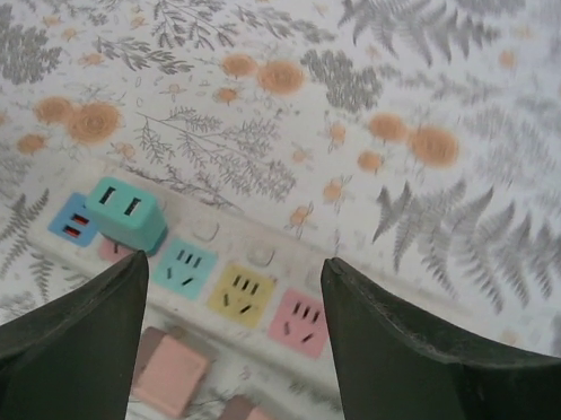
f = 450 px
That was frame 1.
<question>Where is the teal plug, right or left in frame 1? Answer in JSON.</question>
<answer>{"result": "left"}</answer>
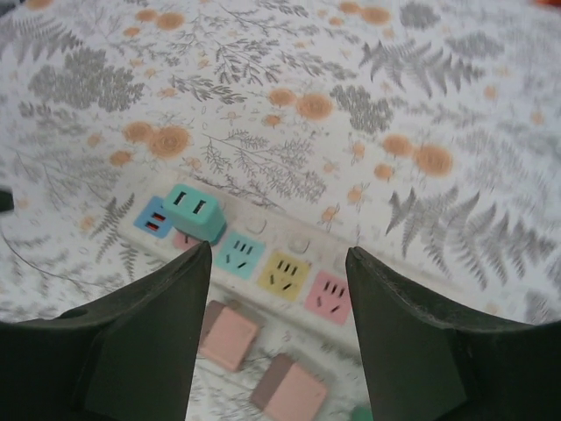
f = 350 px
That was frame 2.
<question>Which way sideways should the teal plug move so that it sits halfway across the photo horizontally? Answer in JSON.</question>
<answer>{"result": "right"}</answer>
